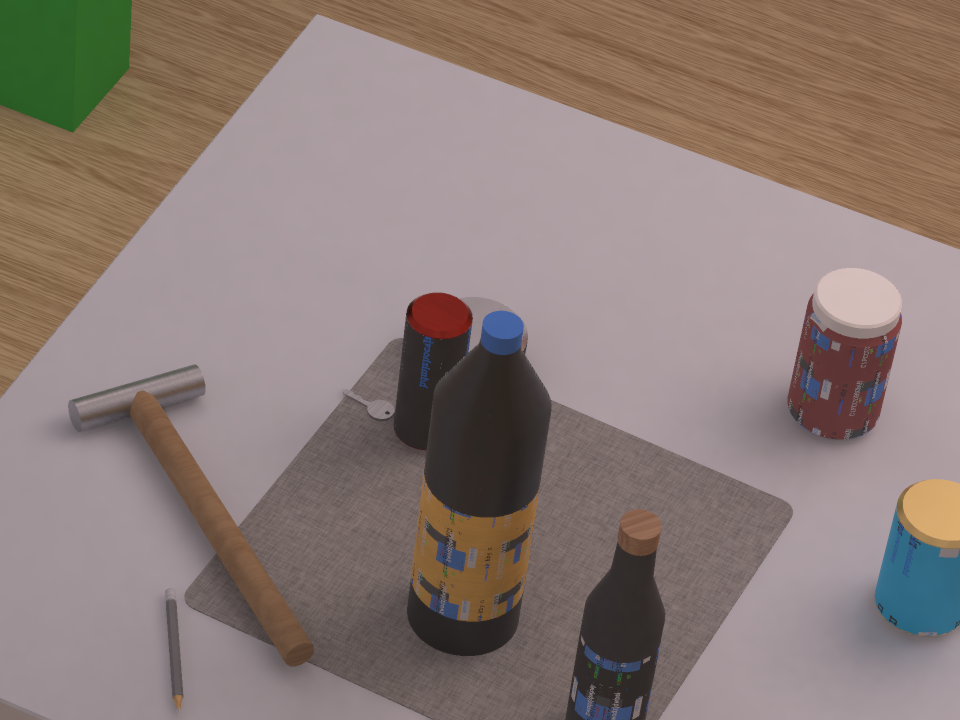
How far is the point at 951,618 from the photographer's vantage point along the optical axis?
2949mm

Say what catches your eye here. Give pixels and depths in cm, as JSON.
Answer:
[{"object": "can", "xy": [428, 360], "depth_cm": 298.1}, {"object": "pencil", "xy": [174, 647], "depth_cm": 286.7}]

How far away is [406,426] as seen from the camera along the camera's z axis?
3039mm

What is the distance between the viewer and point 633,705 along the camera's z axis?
9.161 ft

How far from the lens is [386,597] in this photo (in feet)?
9.626

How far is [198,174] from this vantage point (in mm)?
3275

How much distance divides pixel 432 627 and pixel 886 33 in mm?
1901

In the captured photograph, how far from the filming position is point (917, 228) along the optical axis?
434.9cm

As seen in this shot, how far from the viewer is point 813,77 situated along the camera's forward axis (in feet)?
14.867

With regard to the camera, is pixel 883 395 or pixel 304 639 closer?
pixel 304 639

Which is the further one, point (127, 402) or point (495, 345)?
point (127, 402)

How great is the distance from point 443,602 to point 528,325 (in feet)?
1.268

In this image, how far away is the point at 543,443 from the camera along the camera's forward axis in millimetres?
2774

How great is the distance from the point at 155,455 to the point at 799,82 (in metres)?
1.696

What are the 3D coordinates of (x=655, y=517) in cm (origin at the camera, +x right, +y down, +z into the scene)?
(12.6, 11.3, 270.2)

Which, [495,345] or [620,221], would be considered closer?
[495,345]

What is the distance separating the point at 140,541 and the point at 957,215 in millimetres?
1670

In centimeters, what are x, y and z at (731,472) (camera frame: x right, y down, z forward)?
(20.6, 9.2, 307.3)
